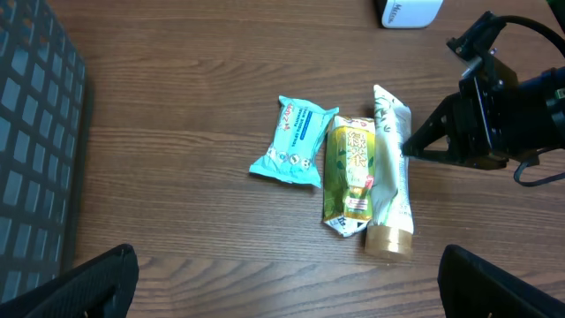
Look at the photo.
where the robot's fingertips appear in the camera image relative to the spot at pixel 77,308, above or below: above
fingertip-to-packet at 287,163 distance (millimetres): 248
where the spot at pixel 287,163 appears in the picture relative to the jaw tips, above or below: above
